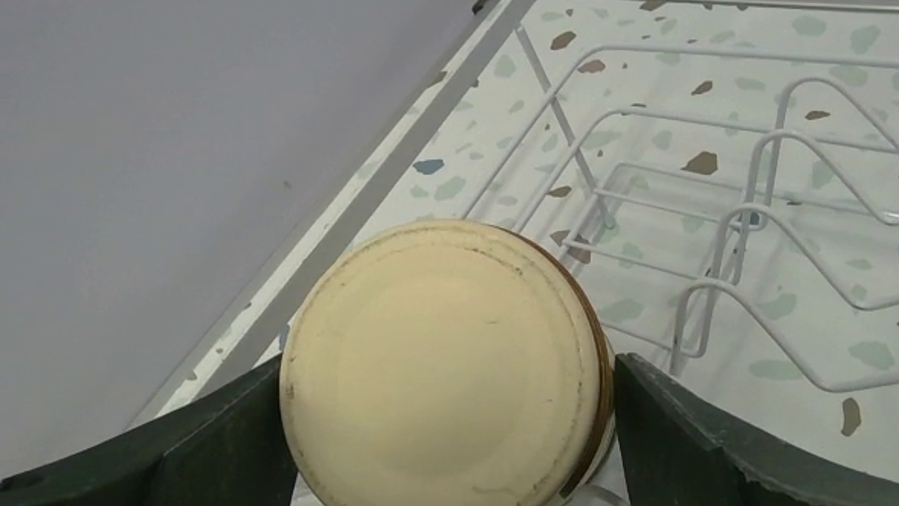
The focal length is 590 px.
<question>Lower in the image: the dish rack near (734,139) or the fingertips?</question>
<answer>the fingertips</answer>
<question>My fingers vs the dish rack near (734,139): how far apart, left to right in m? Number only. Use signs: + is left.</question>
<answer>-0.128</answer>
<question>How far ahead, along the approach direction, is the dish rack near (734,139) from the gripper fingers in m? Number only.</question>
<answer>0.162</answer>
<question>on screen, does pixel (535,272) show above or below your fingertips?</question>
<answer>above</answer>
